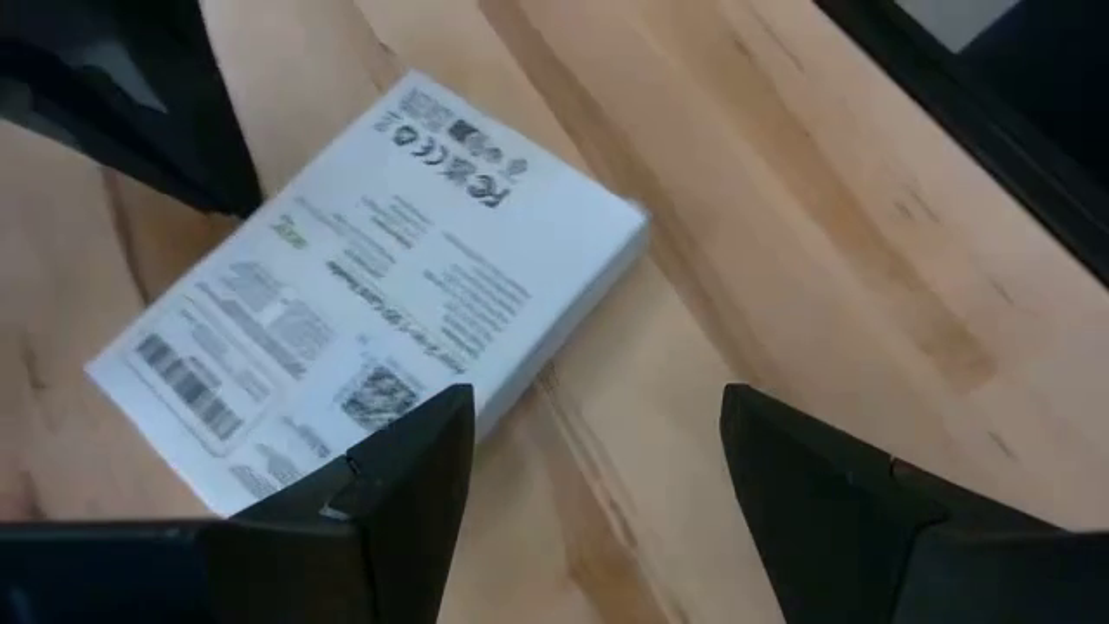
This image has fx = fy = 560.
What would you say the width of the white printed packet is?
0.108 m.
